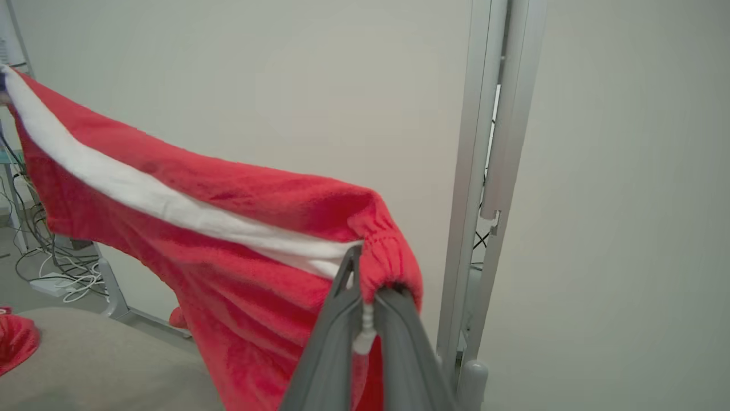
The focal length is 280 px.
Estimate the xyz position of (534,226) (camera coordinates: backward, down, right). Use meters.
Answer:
(-0.364, -0.002, 0.220)

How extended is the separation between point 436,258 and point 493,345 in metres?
0.16

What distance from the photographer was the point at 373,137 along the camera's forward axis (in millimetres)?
410

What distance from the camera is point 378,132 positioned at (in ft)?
1.32

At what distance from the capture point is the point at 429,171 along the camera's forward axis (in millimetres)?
404

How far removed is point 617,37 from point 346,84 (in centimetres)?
30.5

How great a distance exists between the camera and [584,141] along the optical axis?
0.30m

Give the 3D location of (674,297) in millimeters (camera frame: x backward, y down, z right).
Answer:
(-300, 77, 347)

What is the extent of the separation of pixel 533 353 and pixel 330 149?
1.409ft

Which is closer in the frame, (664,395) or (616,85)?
(616,85)

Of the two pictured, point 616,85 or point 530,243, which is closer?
point 616,85

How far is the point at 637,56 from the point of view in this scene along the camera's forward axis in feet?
0.83

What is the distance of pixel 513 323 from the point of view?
408mm

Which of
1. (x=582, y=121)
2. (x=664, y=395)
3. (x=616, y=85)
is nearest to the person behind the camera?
(x=616, y=85)

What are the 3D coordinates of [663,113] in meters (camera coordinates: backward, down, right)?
(-0.258, -0.111, 0.289)

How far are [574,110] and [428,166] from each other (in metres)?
0.18

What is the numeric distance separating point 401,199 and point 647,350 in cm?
36.5

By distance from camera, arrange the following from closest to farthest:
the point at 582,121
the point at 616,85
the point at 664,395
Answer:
the point at 616,85, the point at 582,121, the point at 664,395

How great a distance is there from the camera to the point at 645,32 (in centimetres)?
24.4

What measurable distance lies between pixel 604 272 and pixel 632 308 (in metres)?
0.06

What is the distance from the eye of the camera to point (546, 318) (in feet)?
1.25

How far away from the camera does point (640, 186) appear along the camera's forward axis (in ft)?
0.94

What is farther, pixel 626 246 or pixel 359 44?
pixel 359 44
